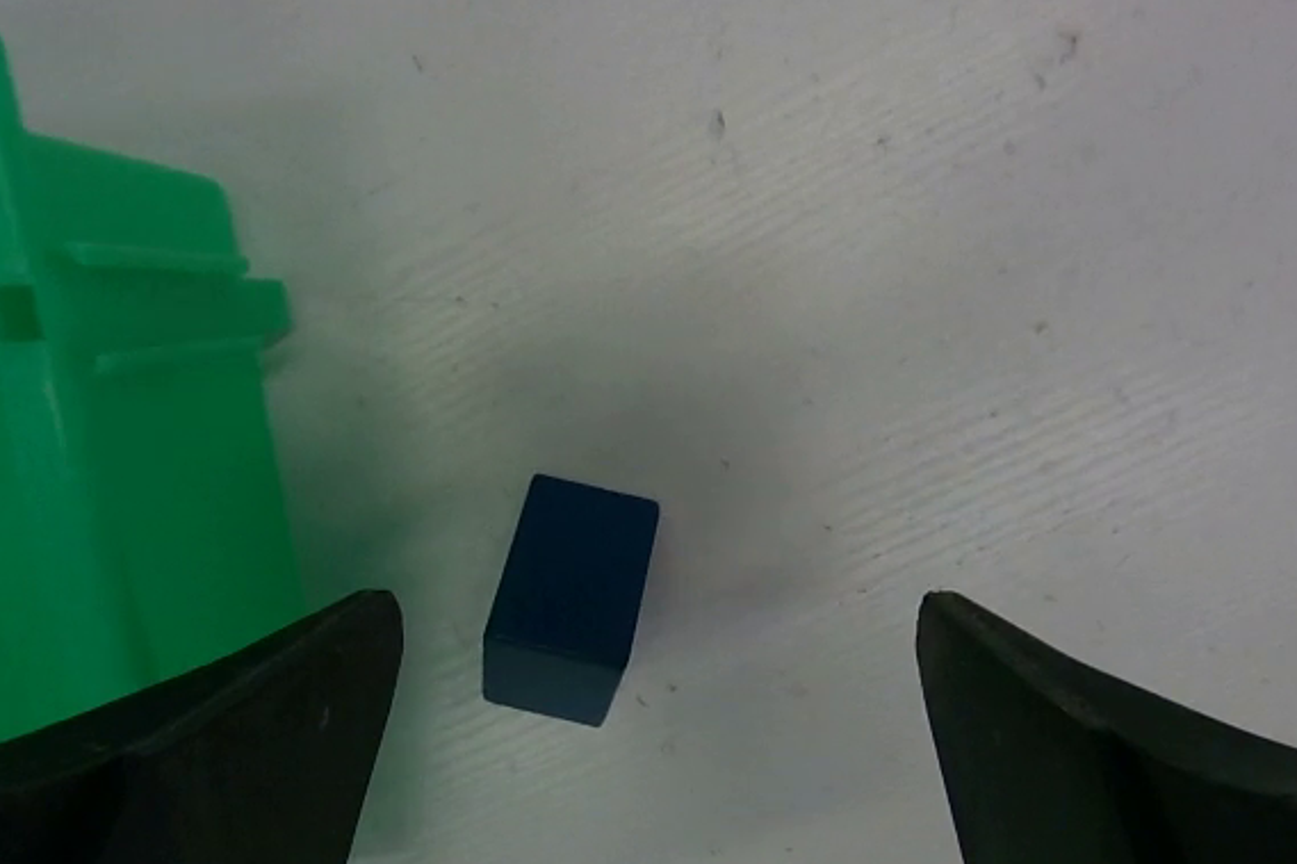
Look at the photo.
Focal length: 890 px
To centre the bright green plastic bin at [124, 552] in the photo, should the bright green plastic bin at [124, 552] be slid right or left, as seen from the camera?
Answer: right
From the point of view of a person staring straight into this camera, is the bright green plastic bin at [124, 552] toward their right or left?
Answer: right
